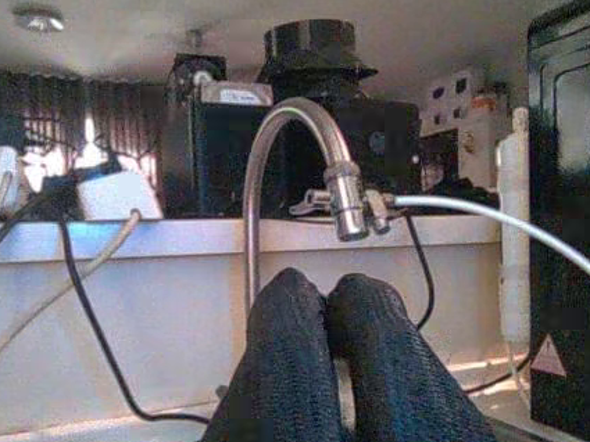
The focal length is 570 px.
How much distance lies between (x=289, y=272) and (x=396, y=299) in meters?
0.02

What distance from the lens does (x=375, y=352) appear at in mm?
72

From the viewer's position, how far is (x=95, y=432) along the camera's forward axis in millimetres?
515

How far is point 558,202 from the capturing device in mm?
571

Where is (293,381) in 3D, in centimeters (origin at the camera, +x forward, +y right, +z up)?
(6.6, 0.0, -1.9)

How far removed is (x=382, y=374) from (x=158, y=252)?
19.57 inches

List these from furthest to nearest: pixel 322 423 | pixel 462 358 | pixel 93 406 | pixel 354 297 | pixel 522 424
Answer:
pixel 462 358 → pixel 522 424 → pixel 93 406 → pixel 354 297 → pixel 322 423

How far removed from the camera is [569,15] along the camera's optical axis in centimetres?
56.2

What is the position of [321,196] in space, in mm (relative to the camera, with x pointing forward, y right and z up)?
(379, 17, 16)

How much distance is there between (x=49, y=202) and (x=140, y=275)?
0.11m

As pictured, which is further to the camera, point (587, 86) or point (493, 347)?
point (493, 347)

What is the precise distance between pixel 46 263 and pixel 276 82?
412 mm

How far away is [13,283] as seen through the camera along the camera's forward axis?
487mm

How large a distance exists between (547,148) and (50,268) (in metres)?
0.50

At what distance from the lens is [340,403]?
0.07 metres

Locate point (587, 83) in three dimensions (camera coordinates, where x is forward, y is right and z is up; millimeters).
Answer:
(543, 275, 128)

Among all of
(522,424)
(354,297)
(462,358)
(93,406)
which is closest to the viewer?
(354,297)

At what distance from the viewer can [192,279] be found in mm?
574

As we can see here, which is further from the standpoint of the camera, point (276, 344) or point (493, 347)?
point (493, 347)

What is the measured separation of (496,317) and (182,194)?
0.45 m

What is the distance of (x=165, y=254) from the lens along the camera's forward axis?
1.798ft

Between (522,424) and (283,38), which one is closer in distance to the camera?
(522,424)

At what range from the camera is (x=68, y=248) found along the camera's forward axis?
448mm
